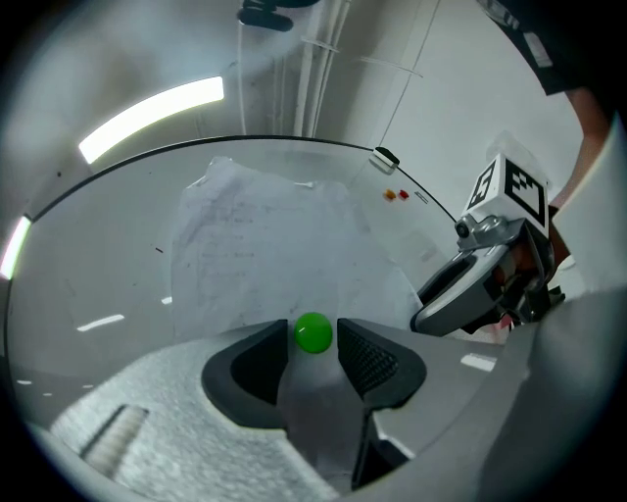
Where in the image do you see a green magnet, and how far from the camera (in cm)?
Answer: [313, 334], 9 cm
